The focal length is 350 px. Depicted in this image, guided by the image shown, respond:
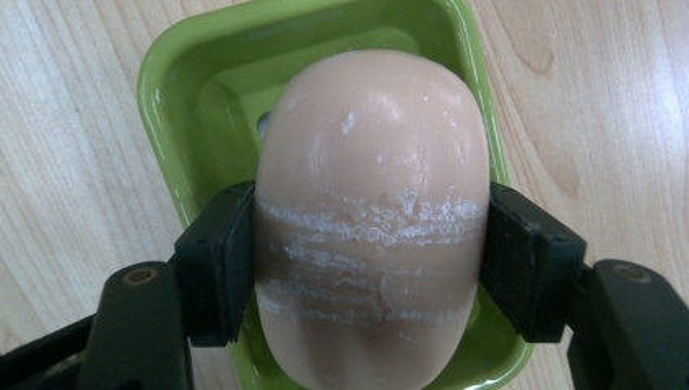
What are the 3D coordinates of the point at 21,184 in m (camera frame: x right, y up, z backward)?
(-0.111, 0.004, -0.121)

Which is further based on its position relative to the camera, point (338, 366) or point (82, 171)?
point (82, 171)

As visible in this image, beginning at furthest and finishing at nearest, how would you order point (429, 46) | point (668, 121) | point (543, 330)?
point (668, 121) > point (429, 46) > point (543, 330)

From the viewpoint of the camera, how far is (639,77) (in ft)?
0.449

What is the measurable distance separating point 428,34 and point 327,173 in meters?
0.062

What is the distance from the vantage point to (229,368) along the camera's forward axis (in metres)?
0.138

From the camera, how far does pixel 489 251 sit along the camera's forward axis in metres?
0.089

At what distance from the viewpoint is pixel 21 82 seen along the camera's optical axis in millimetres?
117

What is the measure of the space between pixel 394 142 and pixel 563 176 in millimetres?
101

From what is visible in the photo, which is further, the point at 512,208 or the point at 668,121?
the point at 668,121

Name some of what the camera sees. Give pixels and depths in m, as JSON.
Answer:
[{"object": "peach soap bar", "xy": [374, 203], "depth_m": 0.075}, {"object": "soap dish", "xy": [174, 90], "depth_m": 0.098}]

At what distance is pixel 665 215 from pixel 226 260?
175 mm

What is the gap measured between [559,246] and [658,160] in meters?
0.115

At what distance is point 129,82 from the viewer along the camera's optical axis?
0.394 feet

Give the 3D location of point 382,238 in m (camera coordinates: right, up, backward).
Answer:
(0.009, -0.009, -0.077)

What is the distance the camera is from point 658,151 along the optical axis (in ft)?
0.465

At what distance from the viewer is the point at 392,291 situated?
0.080 metres

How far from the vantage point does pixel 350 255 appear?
0.255ft
